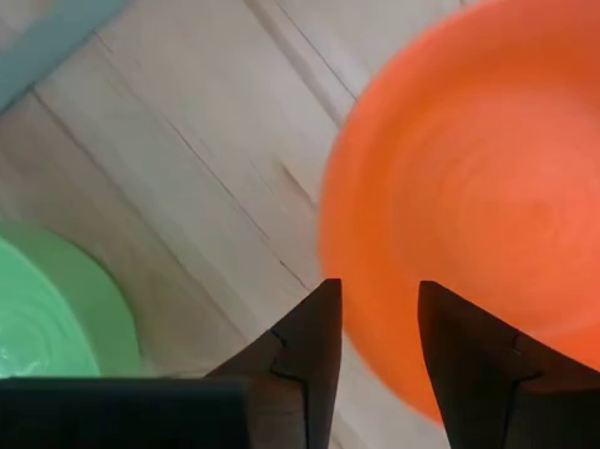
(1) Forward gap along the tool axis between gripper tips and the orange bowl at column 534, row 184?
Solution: Still 5.1 cm.
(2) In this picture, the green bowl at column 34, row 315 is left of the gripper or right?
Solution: Going by the photo, left.
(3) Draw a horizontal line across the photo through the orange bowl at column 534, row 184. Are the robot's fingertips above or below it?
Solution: The robot's fingertips appear below the orange bowl at column 534, row 184 in the photo.
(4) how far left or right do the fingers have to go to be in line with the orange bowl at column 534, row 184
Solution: My estimate is 6.1 cm right.
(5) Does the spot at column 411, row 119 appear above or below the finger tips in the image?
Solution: The spot at column 411, row 119 appears above the finger tips in the image.
